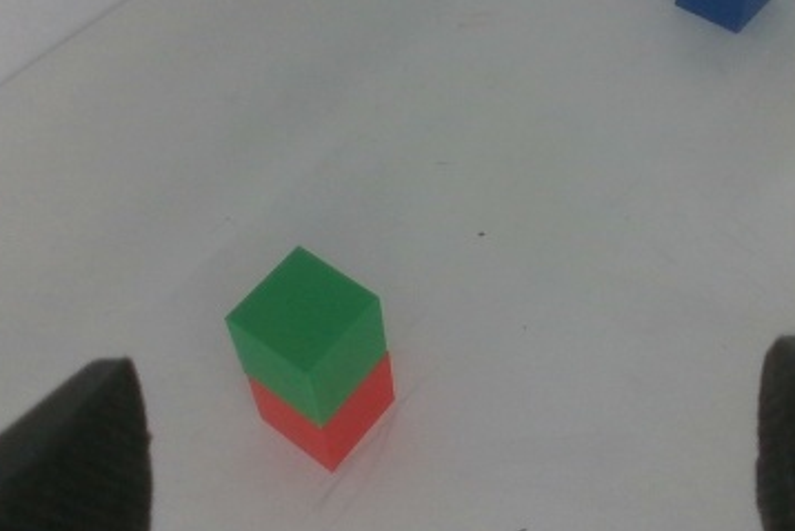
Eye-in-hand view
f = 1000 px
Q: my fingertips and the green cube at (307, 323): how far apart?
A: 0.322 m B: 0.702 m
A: A
